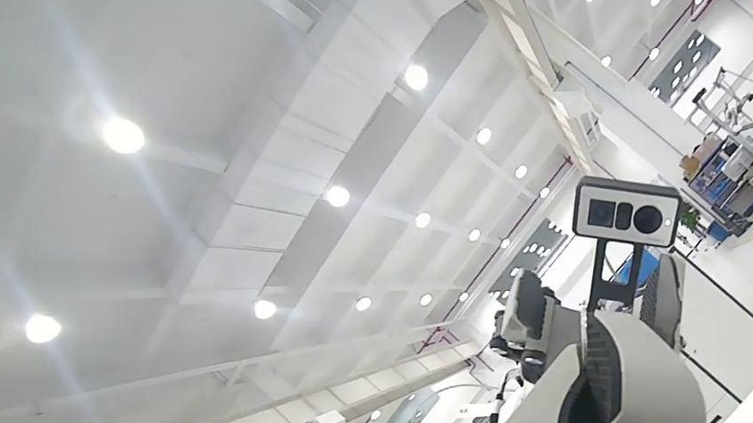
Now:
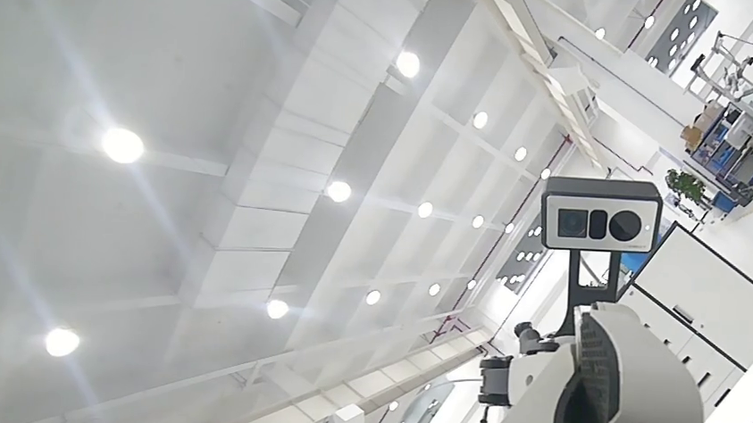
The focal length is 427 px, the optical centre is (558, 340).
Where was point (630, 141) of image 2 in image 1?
[629, 166]
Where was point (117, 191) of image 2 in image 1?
[114, 180]
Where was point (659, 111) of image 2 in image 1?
[659, 140]
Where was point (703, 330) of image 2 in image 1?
[696, 355]
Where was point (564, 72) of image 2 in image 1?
[569, 96]
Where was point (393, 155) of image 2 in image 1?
[395, 164]
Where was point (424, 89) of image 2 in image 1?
[430, 103]
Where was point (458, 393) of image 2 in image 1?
[442, 406]
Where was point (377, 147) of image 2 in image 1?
[380, 155]
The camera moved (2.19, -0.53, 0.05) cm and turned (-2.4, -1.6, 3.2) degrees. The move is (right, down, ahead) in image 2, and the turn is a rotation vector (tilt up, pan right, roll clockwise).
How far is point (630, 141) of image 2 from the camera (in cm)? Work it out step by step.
In image 1: (629, 166)
Lens distortion: small
With the camera's turn undone = (629, 166) rotated by (2.4, 1.6, -3.2) degrees = (632, 140)
Shift in x = 632 - 630 = 2 px, too small to triangulate
Depth by eye ≈ 622.1 cm
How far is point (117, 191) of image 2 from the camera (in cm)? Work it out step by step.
In image 1: (114, 180)
Lens distortion: too large to triangulate
Depth by eye ≈ 257.0 cm
